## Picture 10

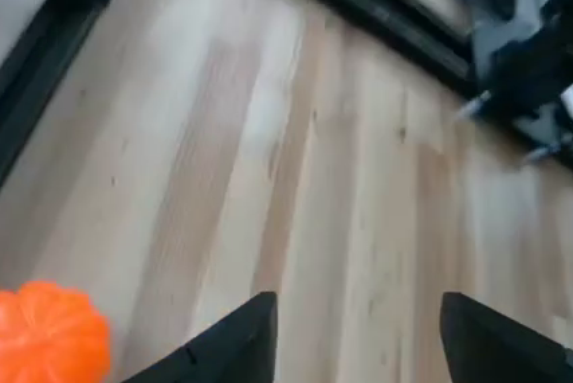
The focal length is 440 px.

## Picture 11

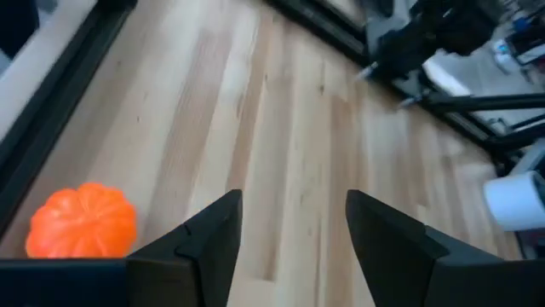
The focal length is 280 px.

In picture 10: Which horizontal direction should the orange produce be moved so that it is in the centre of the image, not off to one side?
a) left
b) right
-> b
